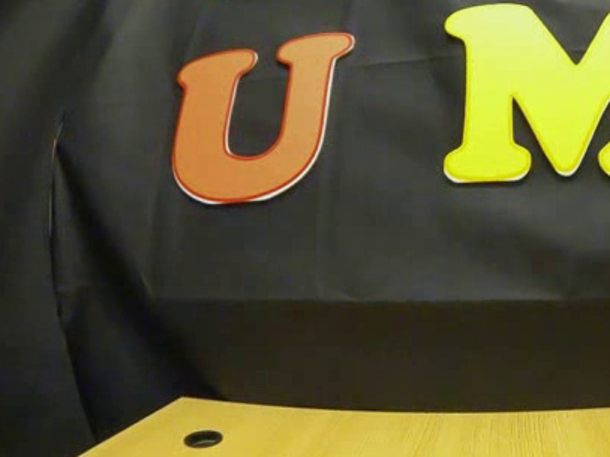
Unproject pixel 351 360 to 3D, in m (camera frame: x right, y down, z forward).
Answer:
(0.055, 0.193, 0.608)

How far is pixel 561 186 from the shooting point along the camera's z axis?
20.23 inches

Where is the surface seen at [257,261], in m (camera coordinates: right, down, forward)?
(-0.066, 0.048, 0.652)

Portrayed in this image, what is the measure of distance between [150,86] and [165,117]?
74 millimetres

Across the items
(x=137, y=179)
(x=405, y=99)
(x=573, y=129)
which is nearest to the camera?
(x=573, y=129)

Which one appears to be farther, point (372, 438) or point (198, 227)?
point (198, 227)

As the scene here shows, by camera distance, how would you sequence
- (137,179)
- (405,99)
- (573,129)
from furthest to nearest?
1. (137,179)
2. (405,99)
3. (573,129)

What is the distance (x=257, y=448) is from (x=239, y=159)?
0.423 m

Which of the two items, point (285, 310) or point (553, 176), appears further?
point (285, 310)

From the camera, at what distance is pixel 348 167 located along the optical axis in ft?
2.052

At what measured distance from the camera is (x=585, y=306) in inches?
19.27

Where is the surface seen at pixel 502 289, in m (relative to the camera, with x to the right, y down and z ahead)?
(0.234, 0.083, 0.529)

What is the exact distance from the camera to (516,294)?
522 millimetres

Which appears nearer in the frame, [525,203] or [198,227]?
[525,203]

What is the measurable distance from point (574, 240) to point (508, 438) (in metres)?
0.281

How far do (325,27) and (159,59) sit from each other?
0.284 metres

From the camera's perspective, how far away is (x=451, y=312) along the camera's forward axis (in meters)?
0.553

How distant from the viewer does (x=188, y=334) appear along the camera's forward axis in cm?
69.4

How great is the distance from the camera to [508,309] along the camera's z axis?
0.526 meters

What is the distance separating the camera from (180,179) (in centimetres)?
70.4

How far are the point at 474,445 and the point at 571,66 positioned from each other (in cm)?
54.6

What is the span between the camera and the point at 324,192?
0.632 metres

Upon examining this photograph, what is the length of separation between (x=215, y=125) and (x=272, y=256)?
24.1 centimetres
